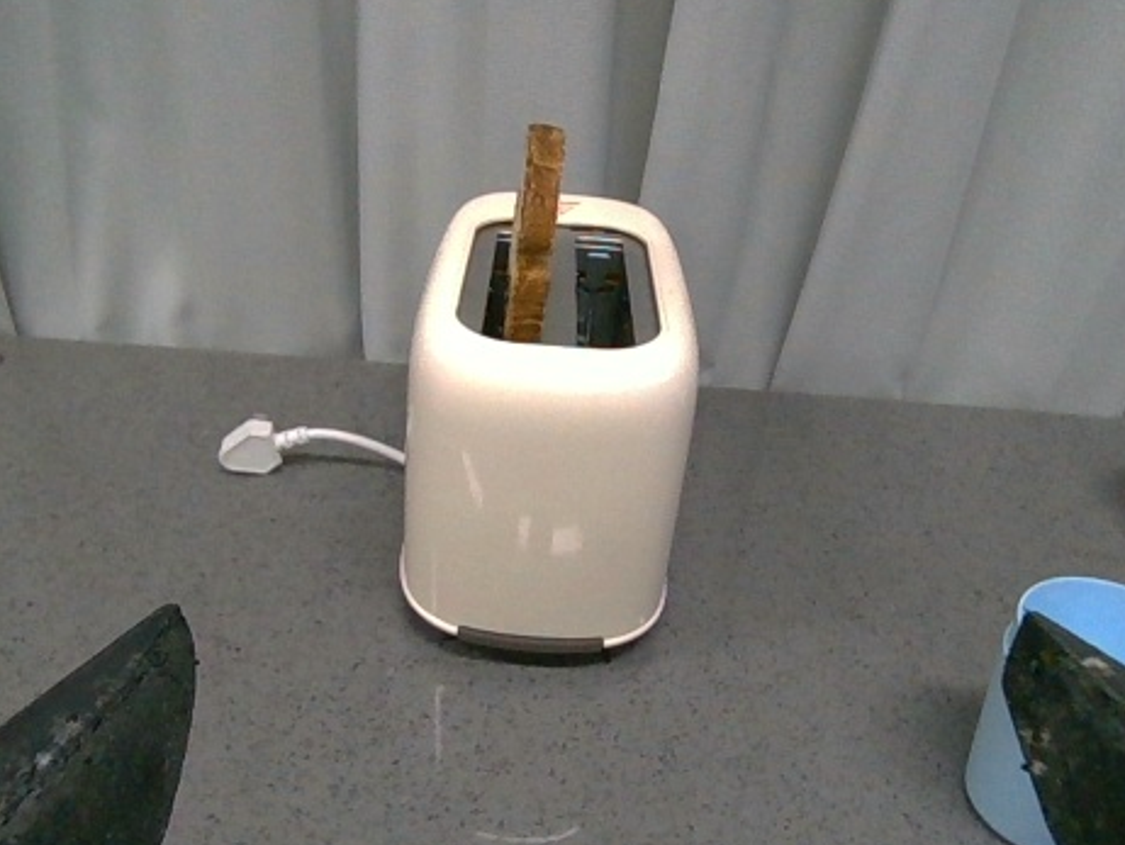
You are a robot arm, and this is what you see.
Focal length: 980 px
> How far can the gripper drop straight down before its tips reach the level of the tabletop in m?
The tips are 0.278 metres up.
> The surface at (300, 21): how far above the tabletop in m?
It's 0.238 metres up.
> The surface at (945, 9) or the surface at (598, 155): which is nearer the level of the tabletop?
The surface at (598, 155) is lower.
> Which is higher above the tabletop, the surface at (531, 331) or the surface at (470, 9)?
The surface at (470, 9) is higher.
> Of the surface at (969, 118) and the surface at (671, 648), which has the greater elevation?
The surface at (969, 118) is higher.
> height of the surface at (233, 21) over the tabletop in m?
It's 0.237 metres up.
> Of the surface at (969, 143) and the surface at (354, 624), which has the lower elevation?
It's the surface at (354, 624).
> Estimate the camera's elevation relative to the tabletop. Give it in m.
It's 0.349 metres up.
